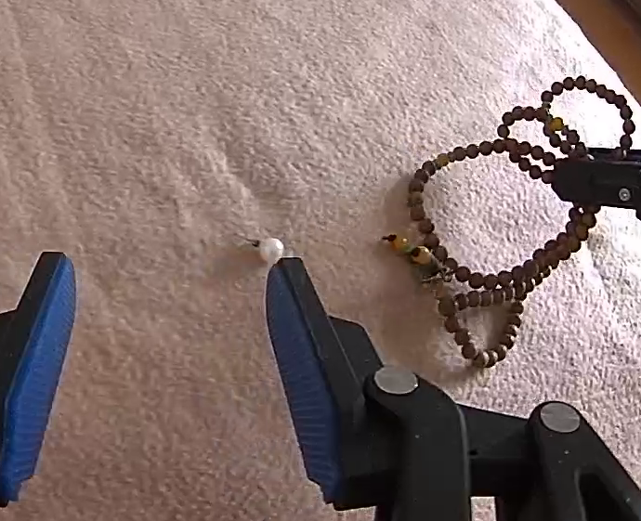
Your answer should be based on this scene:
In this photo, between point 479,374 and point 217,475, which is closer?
point 217,475

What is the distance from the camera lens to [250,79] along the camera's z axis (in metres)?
0.234

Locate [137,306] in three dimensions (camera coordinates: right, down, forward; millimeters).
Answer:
(-57, 16, 174)

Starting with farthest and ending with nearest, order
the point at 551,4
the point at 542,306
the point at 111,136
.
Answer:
the point at 551,4 → the point at 542,306 → the point at 111,136

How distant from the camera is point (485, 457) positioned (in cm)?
8.1

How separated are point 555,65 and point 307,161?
0.233m

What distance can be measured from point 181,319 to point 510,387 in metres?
0.138

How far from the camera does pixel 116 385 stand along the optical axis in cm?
16.1

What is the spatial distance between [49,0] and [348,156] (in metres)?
0.147

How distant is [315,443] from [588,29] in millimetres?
1430

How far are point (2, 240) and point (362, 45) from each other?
19.8 centimetres

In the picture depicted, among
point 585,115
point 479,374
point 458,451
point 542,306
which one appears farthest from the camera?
point 585,115

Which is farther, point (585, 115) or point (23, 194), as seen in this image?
point (585, 115)

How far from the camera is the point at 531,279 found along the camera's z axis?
0.234 meters

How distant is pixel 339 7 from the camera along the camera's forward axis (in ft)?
0.937

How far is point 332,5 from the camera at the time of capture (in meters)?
0.285

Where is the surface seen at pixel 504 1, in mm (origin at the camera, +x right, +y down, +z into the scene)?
(142, -173, 370)

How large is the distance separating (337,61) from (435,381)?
15.2 centimetres

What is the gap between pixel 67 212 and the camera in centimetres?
17.6

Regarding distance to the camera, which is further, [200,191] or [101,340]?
[200,191]

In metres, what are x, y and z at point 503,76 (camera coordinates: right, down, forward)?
(0.115, -0.102, 0.322)

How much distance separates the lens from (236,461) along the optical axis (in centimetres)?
16.9

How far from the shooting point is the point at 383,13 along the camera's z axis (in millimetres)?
300
